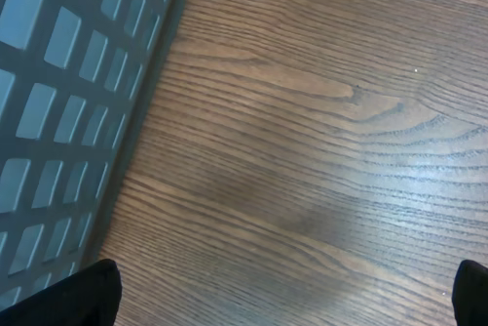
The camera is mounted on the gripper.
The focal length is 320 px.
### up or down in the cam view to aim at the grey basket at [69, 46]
Up.

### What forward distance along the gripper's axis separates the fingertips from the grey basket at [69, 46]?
85 millimeters.

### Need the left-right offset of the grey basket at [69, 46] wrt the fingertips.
Left by 99 millimeters.

